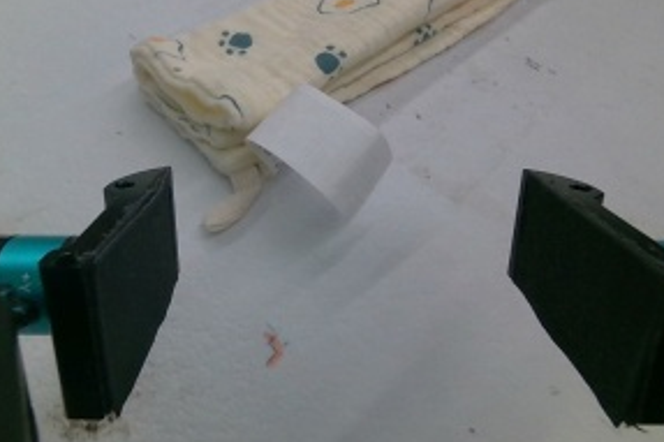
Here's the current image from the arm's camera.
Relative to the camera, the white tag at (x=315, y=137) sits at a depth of 16.8cm.
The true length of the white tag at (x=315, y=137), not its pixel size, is 4.3cm.
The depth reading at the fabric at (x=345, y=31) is 21.6cm.
